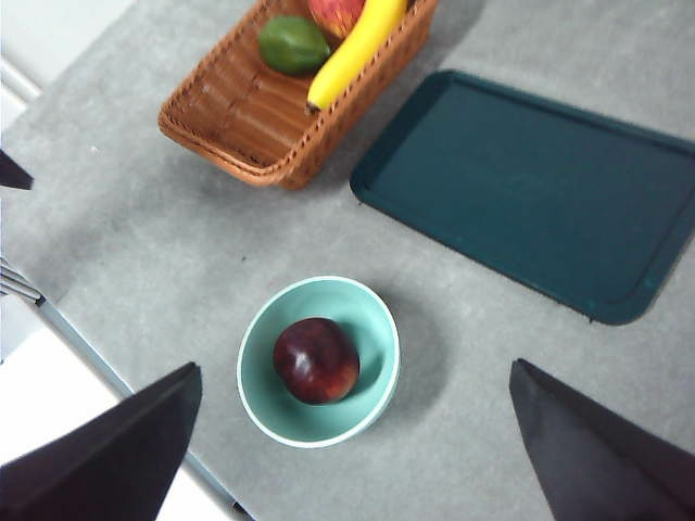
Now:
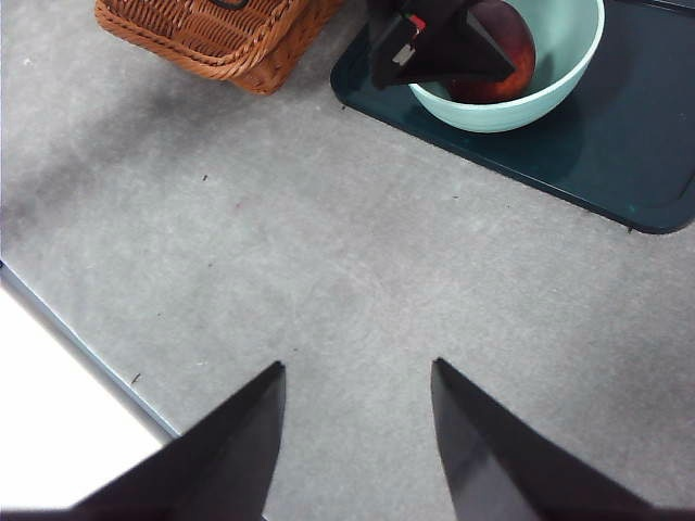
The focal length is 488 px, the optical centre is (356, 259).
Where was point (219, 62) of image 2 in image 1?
[261, 172]
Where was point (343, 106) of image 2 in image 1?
[359, 203]
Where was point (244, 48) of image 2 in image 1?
[282, 162]
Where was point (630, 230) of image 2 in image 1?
[591, 321]
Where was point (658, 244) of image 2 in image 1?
[613, 334]
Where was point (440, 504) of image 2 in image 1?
out of view
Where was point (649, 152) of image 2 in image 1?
[607, 256]
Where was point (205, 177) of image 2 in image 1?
[244, 258]
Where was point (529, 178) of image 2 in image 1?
[509, 273]
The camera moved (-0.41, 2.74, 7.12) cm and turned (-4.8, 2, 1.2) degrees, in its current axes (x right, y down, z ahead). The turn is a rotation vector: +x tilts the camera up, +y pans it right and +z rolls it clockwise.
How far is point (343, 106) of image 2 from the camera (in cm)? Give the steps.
In image 1: (359, 203)
Lens distortion: small
Without the rotation = (359, 203) rotated by (4.8, -2, -1.2) degrees = (340, 161)
Disparity in y = 161 - 106 = 55 px
Pixels from centre = 161 - 259 = -98 px
Depth = (focal length · move down - pixels from centre · move ahead) / disparity = (488 · 2.74 - (-98) · 7.12) / 55 = (1337.12 - (-697.76)) / 55 = 2034.88 / 55 = 37.0 cm
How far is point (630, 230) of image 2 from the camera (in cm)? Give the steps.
In image 1: (591, 321)
Lens distortion: small
Without the rotation = (591, 321) rotated by (4.8, -2, -1.2) degrees = (570, 275)
Disparity in x = 570 - 630 = -60 px
Pixels from centre = 570 - 356 = 214 px
Depth = (focal length · move right - pixels from centre · move ahead) / disparity = (488 · (-0.41) - 214 · 7.12) / (-60) = (-200.08 - 1523.68) / (-60) = -1723.76 / (-60) = 28.7 cm
